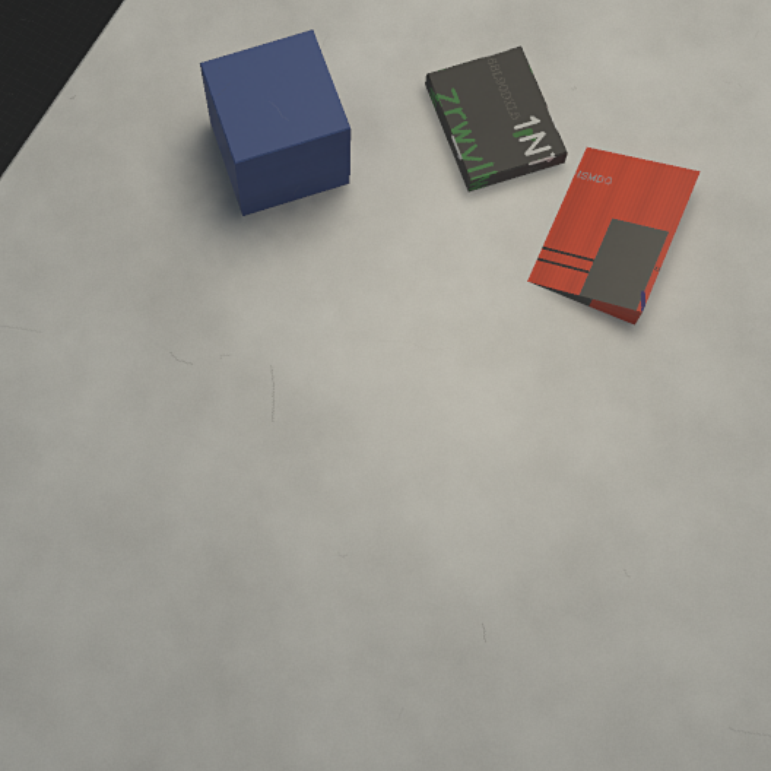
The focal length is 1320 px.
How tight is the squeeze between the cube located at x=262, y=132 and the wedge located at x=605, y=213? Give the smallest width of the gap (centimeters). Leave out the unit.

9.6

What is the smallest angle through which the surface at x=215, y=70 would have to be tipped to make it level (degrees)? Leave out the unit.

0

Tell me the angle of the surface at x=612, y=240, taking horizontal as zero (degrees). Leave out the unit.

17

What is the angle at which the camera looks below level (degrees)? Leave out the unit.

72

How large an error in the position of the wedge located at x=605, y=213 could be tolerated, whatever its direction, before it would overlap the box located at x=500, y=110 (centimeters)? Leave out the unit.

0.7

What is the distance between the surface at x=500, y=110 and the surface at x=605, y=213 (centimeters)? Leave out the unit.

7.1

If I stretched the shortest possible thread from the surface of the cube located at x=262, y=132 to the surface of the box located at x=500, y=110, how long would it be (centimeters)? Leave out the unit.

5.2

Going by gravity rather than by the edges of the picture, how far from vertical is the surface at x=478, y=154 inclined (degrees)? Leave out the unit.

90

